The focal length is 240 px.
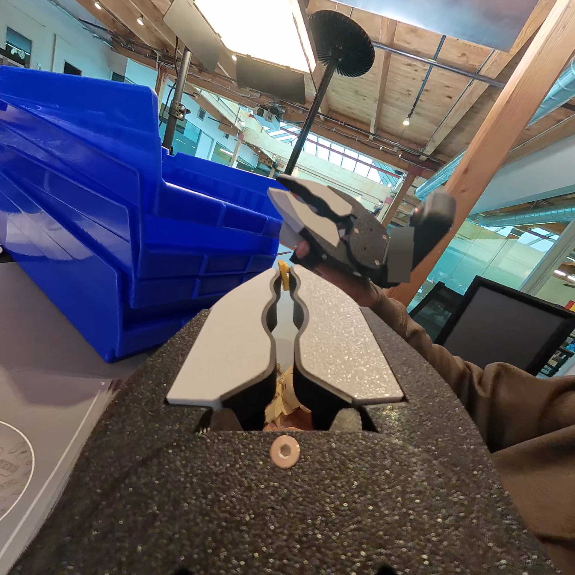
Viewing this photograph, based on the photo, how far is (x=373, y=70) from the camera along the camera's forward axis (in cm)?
373.6

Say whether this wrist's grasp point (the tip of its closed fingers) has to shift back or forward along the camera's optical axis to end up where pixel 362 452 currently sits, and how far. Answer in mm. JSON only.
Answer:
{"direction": "back", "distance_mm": 94}

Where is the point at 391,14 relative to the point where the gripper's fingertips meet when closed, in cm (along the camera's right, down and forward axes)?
(68.5, -178.9, 144.7)

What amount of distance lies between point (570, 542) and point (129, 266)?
0.416 metres

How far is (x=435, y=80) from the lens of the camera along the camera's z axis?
344.0cm

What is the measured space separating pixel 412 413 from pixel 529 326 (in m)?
0.908

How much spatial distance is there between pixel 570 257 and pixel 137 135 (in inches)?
215.06

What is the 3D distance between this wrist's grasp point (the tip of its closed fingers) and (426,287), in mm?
4659

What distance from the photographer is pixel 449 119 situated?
3.686 metres

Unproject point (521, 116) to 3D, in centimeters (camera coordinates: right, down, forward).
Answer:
(128.3, -93.8, 132.4)

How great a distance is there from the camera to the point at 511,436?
12.94 inches

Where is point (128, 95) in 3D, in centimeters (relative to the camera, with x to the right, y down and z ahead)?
(-10.4, -12.6, 15.8)

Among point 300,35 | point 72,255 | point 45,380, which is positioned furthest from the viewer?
point 300,35

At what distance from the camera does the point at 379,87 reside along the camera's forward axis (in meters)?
3.699

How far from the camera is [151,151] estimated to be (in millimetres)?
160

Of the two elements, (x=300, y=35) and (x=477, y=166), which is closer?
(x=300, y=35)

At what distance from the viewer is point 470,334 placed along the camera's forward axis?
2.517 ft

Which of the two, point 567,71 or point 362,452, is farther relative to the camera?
point 567,71

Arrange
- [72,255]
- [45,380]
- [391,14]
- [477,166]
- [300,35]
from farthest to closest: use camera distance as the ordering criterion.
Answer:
1. [391,14]
2. [477,166]
3. [300,35]
4. [72,255]
5. [45,380]

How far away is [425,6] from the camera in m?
1.511

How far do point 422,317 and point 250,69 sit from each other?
1.561 m

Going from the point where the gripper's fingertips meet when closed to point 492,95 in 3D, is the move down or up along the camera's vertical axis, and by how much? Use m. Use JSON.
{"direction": "up", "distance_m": 2.486}

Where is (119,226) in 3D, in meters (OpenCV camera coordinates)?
(-0.128, -0.046, 0.183)

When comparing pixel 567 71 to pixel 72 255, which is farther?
pixel 567 71

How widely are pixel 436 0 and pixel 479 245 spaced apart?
3.376 m

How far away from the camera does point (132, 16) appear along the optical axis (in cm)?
471.3

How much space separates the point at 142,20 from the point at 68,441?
25.061 feet
